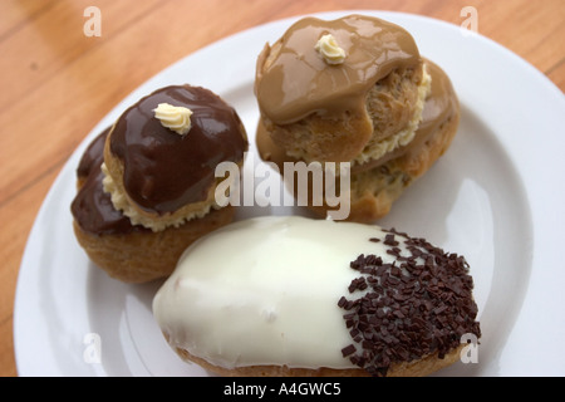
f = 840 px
Question: I'm wondering whether the pastry seen at (317, 302) is less wide than 3cm. (Y/N)
Answer: N

Question: I need the length of the pastry seen at (317, 302). Round it.
Answer: about 11cm

